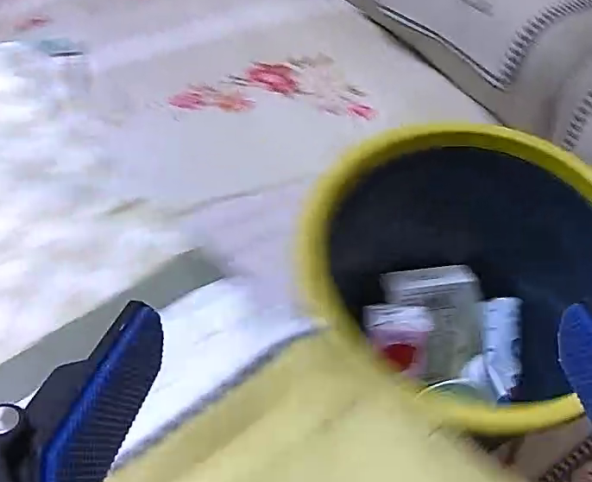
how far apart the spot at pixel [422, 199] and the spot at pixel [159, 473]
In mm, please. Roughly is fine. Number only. 297
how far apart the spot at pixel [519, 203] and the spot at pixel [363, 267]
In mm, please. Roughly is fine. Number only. 136
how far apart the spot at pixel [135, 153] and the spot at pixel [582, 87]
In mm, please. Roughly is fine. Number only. 904
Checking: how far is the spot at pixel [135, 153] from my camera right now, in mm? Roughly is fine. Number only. 1074
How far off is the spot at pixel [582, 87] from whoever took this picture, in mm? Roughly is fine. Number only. 848
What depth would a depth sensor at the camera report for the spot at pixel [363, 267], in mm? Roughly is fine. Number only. 427
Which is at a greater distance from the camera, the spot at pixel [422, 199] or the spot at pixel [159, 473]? spot at pixel [422, 199]
